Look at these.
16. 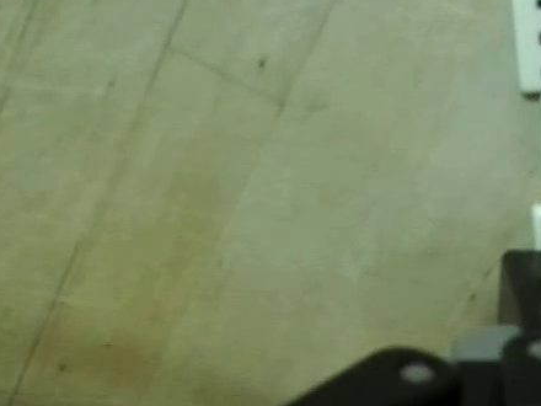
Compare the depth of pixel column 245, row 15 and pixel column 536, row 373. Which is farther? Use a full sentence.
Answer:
As for pixel column 245, row 15 and pixel column 536, row 373, the farther away is pixel column 245, row 15.
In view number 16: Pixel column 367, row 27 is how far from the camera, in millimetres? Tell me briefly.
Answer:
Pixel column 367, row 27 appears at a camera distance of 160mm.
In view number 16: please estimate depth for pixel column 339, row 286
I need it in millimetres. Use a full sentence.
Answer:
The range from the camera to pixel column 339, row 286 is 175mm.
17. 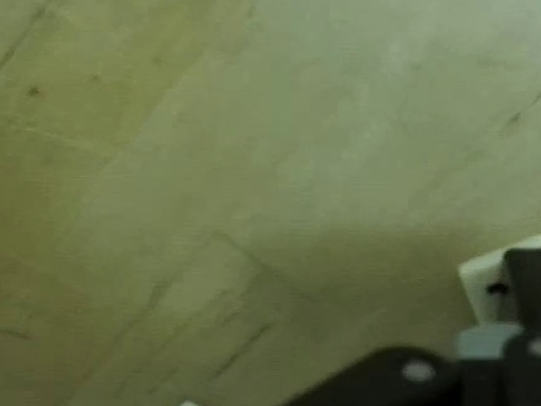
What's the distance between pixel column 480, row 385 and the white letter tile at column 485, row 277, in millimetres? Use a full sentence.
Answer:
Going straight from pixel column 480, row 385 to the white letter tile at column 485, row 277 covers 49mm.
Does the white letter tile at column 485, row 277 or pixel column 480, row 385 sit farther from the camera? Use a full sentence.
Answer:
Measured from the camera, the farther of the white letter tile at column 485, row 277 and pixel column 480, row 385 is the white letter tile at column 485, row 277.
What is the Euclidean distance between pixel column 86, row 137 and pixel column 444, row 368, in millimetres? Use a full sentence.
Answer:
The direct distance between pixel column 86, row 137 and pixel column 444, row 368 works out to 77mm.
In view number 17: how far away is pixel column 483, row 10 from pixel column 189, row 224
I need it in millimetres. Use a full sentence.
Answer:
The Euclidean distance from pixel column 189, row 224 to pixel column 483, row 10 measures 65mm.
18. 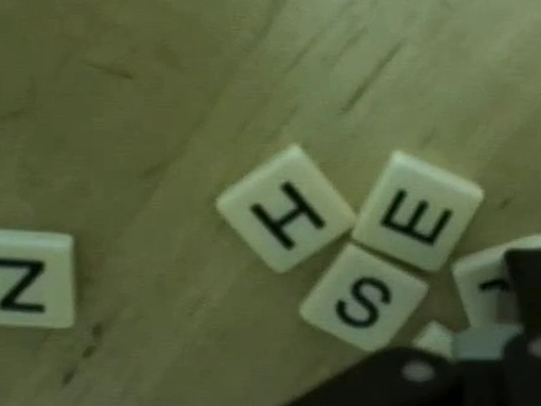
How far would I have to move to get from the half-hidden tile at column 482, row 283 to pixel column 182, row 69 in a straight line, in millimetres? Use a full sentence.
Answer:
The vector from the half-hidden tile at column 482, row 283 to pixel column 182, row 69 has a length of 69mm.
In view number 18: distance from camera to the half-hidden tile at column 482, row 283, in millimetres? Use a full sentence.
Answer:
The distance between the lens and the half-hidden tile at column 482, row 283 is 170mm.
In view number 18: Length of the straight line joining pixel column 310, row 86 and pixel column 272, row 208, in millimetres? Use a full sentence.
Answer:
The straight-line distance between pixel column 310, row 86 and pixel column 272, row 208 is 23mm.
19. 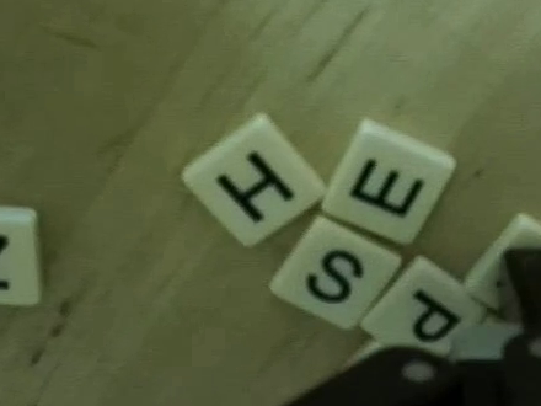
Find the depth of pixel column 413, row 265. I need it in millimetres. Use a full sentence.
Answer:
The picture puts pixel column 413, row 265 at a depth of 170mm.
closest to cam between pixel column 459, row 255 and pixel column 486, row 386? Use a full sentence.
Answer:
Looking at pixel column 459, row 255 and pixel column 486, row 386, what sits nearer the lens is pixel column 486, row 386.
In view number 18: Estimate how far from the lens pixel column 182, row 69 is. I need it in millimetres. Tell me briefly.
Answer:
The depth of pixel column 182, row 69 is 156mm.
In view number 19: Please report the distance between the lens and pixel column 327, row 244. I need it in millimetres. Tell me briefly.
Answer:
The camera is separated from pixel column 327, row 244 by 167mm.
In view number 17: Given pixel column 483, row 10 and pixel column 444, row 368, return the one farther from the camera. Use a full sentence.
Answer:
As for pixel column 483, row 10 and pixel column 444, row 368, the farther away is pixel column 483, row 10.
